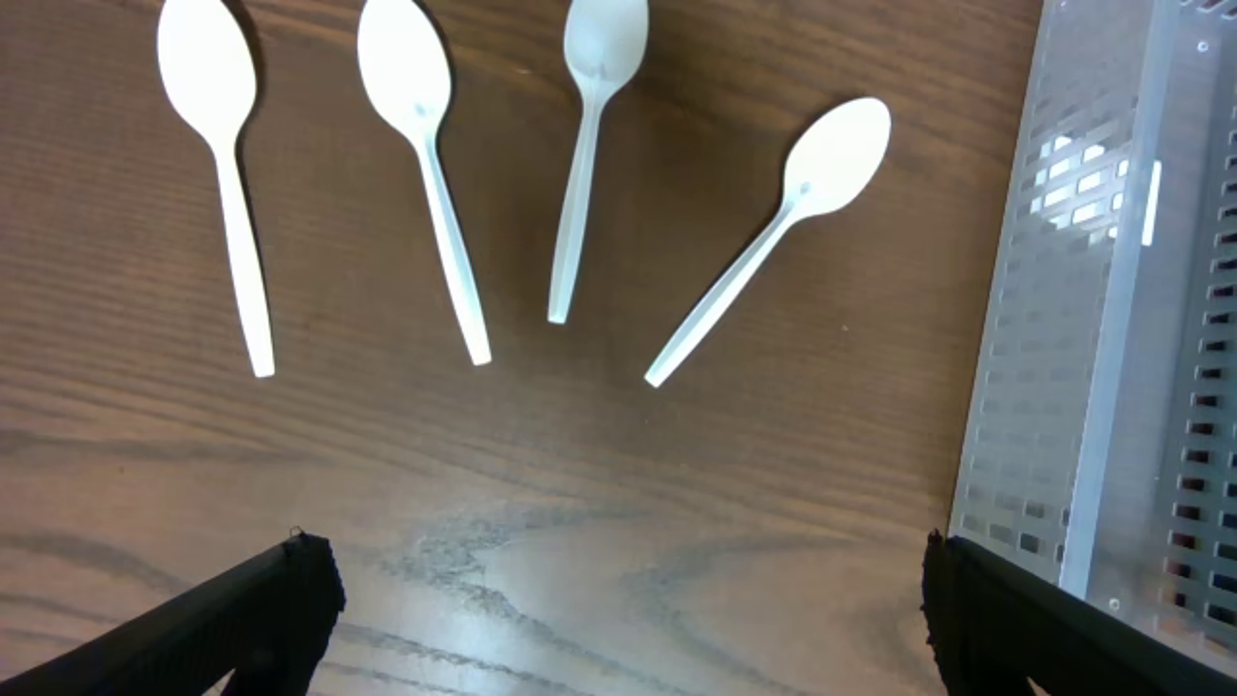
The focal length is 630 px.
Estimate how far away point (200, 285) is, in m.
0.27
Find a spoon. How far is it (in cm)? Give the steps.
Pixel: (835, 157)
Edge pixels: (653, 386), (880, 102)
Span in the image = sqrt((880 - 653)^2 + (386 - 102)^2) = 364 px
True span: about 17.1 cm
Distance from the camera = focal length * true span / span in the image = 630 * 17.1 / 364 = 29.6 cm
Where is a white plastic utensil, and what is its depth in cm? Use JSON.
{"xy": [615, 58], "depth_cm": 28.9}
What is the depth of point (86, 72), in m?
0.27
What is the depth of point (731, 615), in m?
0.29
